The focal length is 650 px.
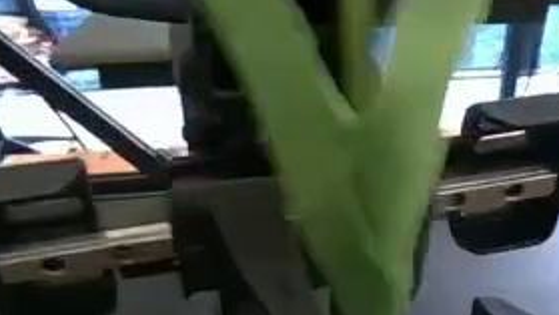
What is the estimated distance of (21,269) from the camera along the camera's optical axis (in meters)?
0.17

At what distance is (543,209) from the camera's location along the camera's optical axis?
0.20 metres

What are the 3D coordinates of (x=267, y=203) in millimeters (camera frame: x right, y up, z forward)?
(-3, -12, 169)

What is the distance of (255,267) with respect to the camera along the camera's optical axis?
153 millimetres

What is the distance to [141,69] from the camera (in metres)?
1.01

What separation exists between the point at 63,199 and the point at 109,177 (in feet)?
1.69

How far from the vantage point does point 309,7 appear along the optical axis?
0.16m

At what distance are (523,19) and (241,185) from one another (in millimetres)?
989

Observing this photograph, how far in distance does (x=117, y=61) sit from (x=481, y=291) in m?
0.69

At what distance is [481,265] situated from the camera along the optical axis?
525mm

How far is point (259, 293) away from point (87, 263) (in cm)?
5.5

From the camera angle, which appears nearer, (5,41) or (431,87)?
(431,87)

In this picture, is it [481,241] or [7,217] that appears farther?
[481,241]

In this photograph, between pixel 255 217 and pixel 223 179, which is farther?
pixel 223 179

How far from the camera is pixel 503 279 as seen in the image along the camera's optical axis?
0.51 m

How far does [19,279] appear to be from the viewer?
17.3 cm

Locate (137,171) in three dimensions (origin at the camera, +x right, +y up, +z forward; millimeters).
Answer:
(-145, -16, 679)
